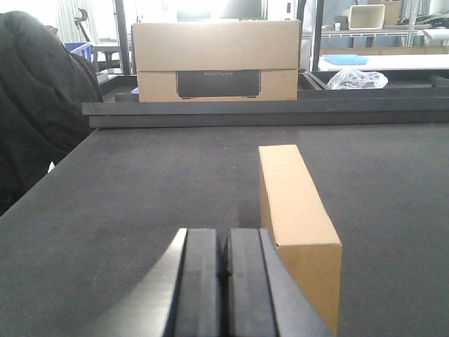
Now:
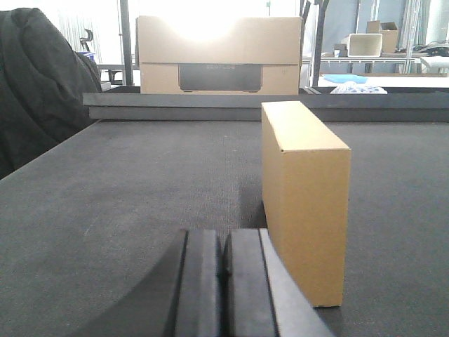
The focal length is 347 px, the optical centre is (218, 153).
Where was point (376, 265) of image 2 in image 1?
[368, 315]
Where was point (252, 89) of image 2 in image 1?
[250, 94]
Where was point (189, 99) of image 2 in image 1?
[188, 107]
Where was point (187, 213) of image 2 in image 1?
hidden
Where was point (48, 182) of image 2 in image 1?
[54, 214]
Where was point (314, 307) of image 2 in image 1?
out of view
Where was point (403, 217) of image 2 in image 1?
[396, 254]
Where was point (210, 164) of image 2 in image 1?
[210, 187]
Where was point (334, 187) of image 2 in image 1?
[327, 276]
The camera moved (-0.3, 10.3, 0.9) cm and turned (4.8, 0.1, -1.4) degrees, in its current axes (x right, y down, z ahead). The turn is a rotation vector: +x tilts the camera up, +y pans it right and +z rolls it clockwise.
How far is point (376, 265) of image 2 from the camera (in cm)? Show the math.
In image 1: (368, 315)
Lens distortion: small
With the camera's turn undone = (368, 315) rotated by (-4.8, -0.1, 1.4) degrees = (369, 356)
Parallax in y = 356 - 265 = 91 px
Pixels from centre = 356 - 153 = 203 px
Depth = (focal length * move down - pixels from centre * move ahead) / parallax = (347 * 10.3 - 203 * 0.9) / 91 = (3574.1 - 182.7) / 91 = 3391.4 / 91 = 37.3 cm
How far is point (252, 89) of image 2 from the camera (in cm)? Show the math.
In image 1: (250, 94)
Lens distortion: small
With the camera's turn undone = (250, 94) rotated by (-4.8, -0.1, 1.4) degrees = (250, 124)
Parallax in y = 124 - 89 = 35 px
Pixels from centre = 124 - 153 = -29 px
Depth = (focal length * move down - pixels from centre * move ahead) / parallax = (347 * 10.3 - (-29) * 0.9) / 35 = (3574.1 - (-26.1)) / 35 = 3600.2 / 35 = 102.9 cm
